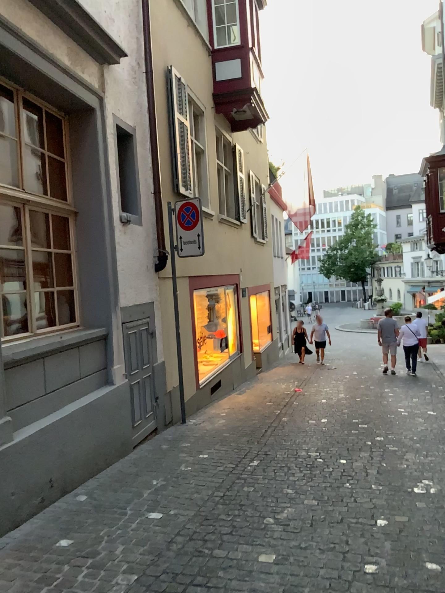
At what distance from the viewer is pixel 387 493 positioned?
4.00 metres

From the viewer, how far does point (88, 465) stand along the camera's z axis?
178 inches

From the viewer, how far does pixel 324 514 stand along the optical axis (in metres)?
3.61

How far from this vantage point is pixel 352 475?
14.6ft

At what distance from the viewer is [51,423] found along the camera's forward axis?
3973 mm

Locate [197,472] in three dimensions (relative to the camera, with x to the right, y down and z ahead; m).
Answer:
(-0.23, 1.72, 4.66)

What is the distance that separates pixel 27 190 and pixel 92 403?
2.11m

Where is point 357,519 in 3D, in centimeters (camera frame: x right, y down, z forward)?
(96, 163, 352)

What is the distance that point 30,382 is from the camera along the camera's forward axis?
3.88 meters

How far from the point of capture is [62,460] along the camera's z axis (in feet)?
13.5

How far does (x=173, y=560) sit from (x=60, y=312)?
2722 mm

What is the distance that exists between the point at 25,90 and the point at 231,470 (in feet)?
13.2

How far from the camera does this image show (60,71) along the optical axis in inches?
174

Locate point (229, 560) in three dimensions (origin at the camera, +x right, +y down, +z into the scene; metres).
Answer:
(0.05, 1.64, 2.99)

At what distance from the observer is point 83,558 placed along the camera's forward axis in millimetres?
3057
